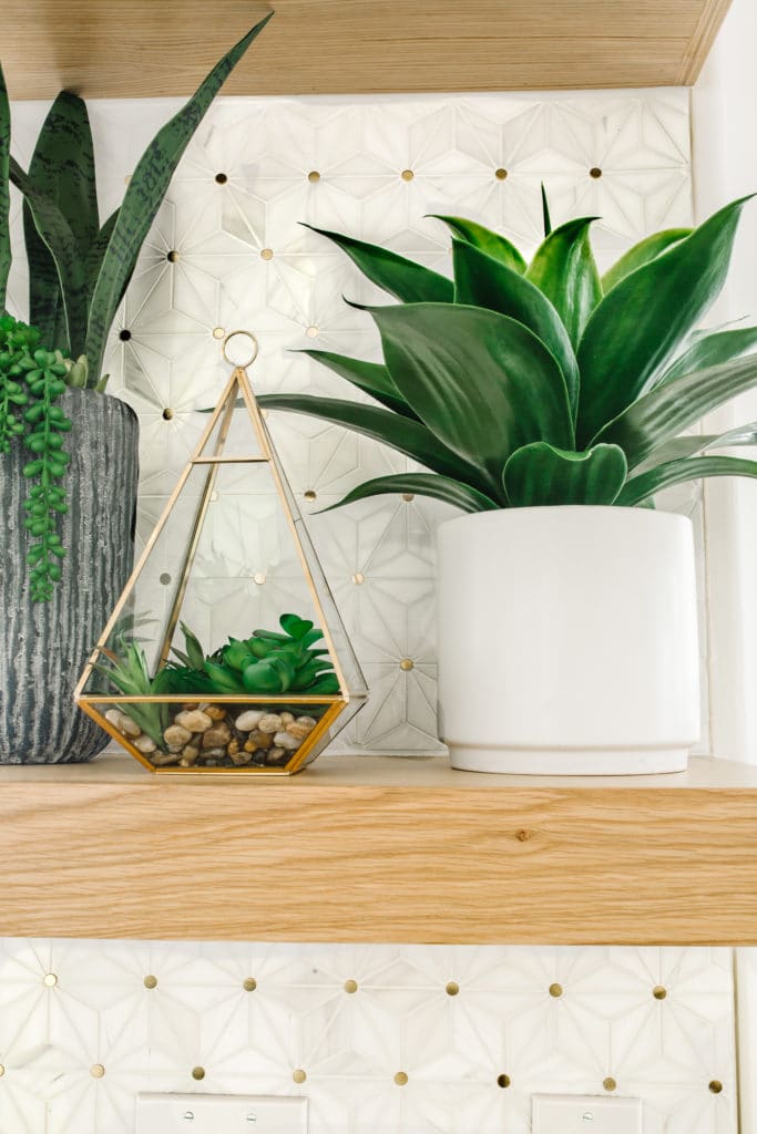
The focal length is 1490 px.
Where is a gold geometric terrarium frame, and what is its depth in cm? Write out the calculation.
Position in the image: (316, 594)
Edges: (224, 773), (237, 331)
Span in pixels = √((237 − 224)² + (773 − 331)²) = 442 px
Actual span ≈ 26.0 cm
Depth = focal length × actual span / span in pixels = 1490 × 26.0 / 442 = 87.6 cm
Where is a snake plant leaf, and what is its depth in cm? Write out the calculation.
Position in the image: (150, 199)
Edges: (92, 373), (269, 12)
Span in pixels = √((269 − 92)² + (373 − 12)²) = 402 px
Actual span ≈ 26.6 cm
Depth = focal length × actual span / span in pixels = 1490 × 26.6 / 402 = 98.6 cm
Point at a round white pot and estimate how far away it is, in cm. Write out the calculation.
Position in the image: (569, 642)
Edges: (534, 508), (603, 773)
Span in pixels = √((603 − 534)² + (773 − 508)²) = 274 px
Actual span ≈ 15.7 cm
Depth = focal length × actual span / span in pixels = 1490 × 15.7 / 274 = 85.4 cm
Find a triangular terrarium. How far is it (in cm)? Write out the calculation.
Position in the image: (226, 620)
Edges: (216, 770), (246, 334)
Span in pixels = √((246 − 216)² + (770 − 334)²) = 437 px
Actual span ≈ 25.6 cm
Depth = focal length × actual span / span in pixels = 1490 × 25.6 / 437 = 87.3 cm
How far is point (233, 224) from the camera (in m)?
1.129
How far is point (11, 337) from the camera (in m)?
0.916
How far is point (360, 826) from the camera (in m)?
0.797
